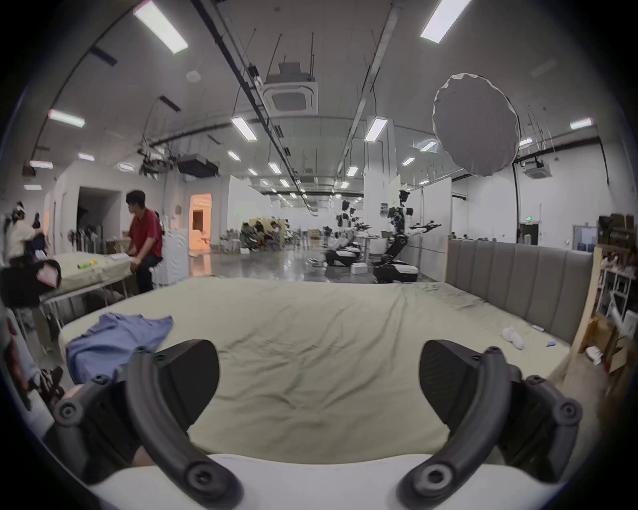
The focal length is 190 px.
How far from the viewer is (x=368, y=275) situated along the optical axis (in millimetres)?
3607

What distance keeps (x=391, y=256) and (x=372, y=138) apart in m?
3.636

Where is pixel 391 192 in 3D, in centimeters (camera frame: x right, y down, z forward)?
(180.2, -156.9, 429.2)

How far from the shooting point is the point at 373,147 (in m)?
6.035

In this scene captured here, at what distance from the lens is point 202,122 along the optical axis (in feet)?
16.669

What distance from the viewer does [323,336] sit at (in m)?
0.588

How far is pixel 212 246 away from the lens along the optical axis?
6973 mm

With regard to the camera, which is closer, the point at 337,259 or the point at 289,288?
the point at 289,288

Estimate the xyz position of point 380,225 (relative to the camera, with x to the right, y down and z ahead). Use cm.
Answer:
(215.0, -105.0, 628.9)

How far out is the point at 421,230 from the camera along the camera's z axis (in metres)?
2.546

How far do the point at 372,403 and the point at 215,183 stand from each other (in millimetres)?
8460

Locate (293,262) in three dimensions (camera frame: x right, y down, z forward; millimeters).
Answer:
(-673, 177, 5046)

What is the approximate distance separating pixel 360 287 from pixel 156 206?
331.68 inches

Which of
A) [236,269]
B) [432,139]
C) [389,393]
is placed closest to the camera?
[389,393]

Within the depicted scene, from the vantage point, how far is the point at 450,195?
7.912ft

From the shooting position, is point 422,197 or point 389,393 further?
point 422,197

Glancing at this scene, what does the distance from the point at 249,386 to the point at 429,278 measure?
3.564m

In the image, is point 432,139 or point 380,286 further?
point 432,139

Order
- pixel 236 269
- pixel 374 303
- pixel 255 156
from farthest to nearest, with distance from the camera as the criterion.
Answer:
1. pixel 255 156
2. pixel 236 269
3. pixel 374 303

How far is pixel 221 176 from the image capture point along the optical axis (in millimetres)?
6702

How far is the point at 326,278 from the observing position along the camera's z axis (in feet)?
11.308

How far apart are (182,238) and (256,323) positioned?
2.792m

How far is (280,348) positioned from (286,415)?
23.7 centimetres
